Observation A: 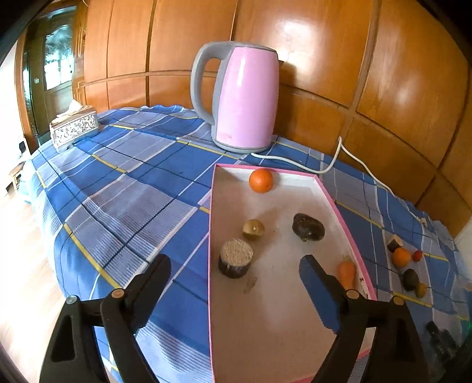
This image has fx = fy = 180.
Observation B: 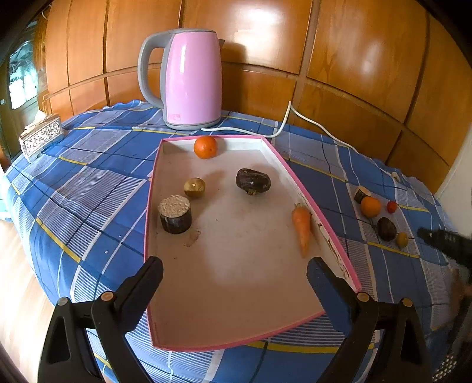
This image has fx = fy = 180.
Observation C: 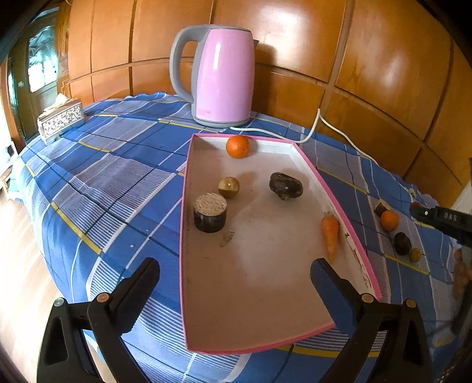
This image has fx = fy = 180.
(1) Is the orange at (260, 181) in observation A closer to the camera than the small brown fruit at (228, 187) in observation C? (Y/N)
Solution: N
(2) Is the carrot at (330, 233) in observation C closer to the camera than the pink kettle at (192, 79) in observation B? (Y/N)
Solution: Y
